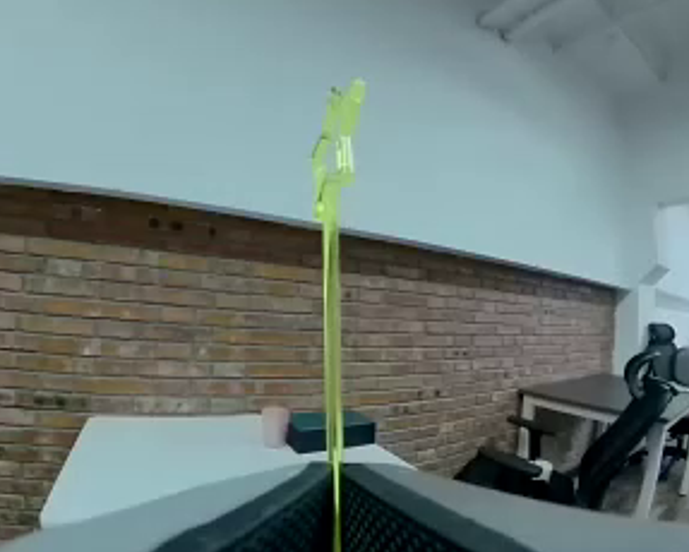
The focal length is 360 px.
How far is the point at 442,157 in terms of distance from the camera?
4.894ft

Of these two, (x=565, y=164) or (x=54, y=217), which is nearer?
(x=54, y=217)

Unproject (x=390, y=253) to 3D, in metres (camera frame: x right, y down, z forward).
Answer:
(0.190, -0.096, 1.503)

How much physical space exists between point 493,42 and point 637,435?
2015 mm

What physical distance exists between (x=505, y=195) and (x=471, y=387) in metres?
0.95

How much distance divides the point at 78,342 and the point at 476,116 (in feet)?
6.14

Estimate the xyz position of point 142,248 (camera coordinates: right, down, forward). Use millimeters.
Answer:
(-638, -93, 1052)

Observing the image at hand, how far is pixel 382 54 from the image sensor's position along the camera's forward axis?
137.3 cm

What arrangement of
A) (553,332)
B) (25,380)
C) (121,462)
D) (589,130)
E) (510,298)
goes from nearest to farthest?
(121,462), (25,380), (510,298), (553,332), (589,130)

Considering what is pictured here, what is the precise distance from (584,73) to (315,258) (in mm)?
2678

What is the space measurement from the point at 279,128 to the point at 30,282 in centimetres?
92.7

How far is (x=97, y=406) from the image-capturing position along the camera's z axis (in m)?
0.94

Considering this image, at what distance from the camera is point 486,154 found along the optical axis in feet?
5.37

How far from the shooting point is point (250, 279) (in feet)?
3.99

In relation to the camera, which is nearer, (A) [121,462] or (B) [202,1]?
(A) [121,462]

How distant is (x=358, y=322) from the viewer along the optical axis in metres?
1.41

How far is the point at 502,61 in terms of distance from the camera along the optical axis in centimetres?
179.7

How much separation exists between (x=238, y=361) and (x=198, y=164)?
0.65m

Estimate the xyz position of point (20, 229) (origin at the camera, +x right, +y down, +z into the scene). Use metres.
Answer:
(-0.982, -0.155, 0.868)

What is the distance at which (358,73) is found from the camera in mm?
1307

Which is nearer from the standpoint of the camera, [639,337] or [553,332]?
[553,332]

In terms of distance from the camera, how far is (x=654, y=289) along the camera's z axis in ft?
8.55

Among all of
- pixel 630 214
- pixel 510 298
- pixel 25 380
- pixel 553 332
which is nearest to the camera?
pixel 25 380
